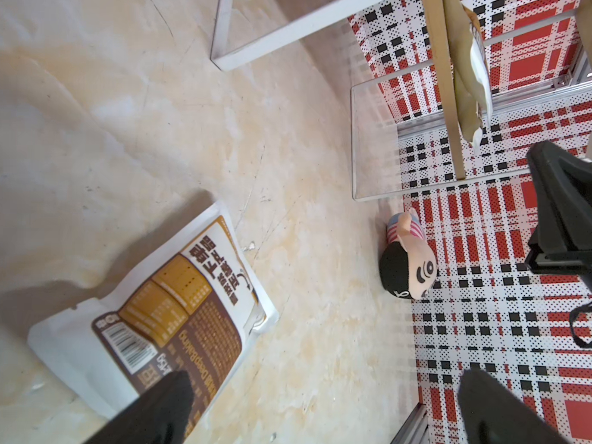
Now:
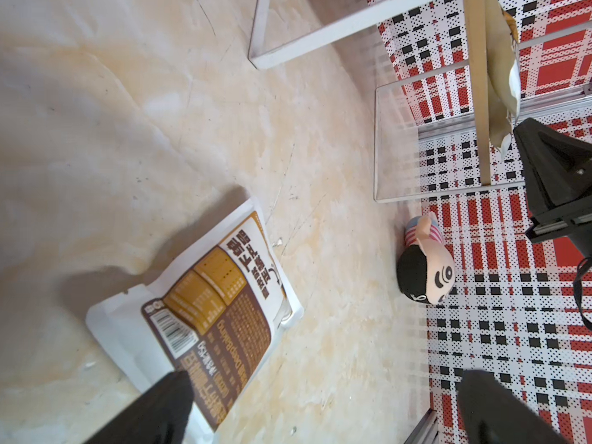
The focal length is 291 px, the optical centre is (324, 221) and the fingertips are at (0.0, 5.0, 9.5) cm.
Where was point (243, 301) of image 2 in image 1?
[208, 309]
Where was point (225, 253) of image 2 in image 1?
[188, 261]
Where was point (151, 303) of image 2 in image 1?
[104, 318]
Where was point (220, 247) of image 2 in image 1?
[182, 255]
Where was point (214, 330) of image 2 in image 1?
[175, 342]
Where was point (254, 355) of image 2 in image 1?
[222, 364]
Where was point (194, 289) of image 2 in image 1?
[153, 300]
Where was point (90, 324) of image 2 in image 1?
[33, 344]
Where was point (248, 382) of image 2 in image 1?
[218, 391]
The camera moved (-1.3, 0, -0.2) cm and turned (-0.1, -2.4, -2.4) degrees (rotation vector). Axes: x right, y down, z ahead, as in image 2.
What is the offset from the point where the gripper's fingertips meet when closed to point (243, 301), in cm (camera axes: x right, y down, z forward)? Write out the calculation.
Match in image 1: (208, 309)
Lens distortion: small
Corrected for the turn = (208, 309) rotated by (0.1, 2.4, 2.4) degrees = (218, 302)
Disparity in x = 218 − 243 = -25 px
Pixels from centre = 218 − 324 = -106 px
Depth = (focal length × move right − pixels from centre × move ahead) ÷ disparity = (291 × (-1.3) − (-106) × (-0.2)) ÷ (-25) = (-378.3 − 21.2) ÷ (-25) = -399.5 ÷ (-25) = 16.0 cm
Right of the camera ≈ -4.5 cm
Down from the camera ≈ 4.1 cm
From the fingertips = (right, down, depth) − fingertips = (-4.5, 4.1, 16.0) − (0.0, 5.0, 9.5) = (-4.5, -0.9, 6.5) cm
Is that point where the fingertips would close? no
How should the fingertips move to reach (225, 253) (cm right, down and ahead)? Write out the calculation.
Match in image 1: (188, 261)
Lens distortion: small
Corrected for the turn = (188, 261) rotated by (0.1, 2.4, 2.4) degrees = (201, 254)
Disparity in x = 201 − 225 = -24 px
Pixels from centre = 201 − 324 = -123 px
Depth = (focal length × move right − pixels from centre × move ahead) ÷ disparity = (291 × (-1.3) − (-123) × (-0.2)) ÷ (-24) = (-378.3 − 24.6) ÷ (-24) = -402.9 ÷ (-24) = 16.8 cm
Right of the camera = (x − centre x) × depth ÷ focal length = (225 − 324) × 16.8 ÷ 291 = -5.7 cm
Down from the camera = (y − centre y) × depth ÷ focal length = (253 − 221) × 16.8 ÷ 291 = 1.8 cm
From the fingertips = (right, down, depth) − fingertips = (-5.7, 1.8, 16.8) − (0.0, 5.0, 9.5) = (-5.7, -3.2, 7.3) cm
Is that point where the fingertips would close? no
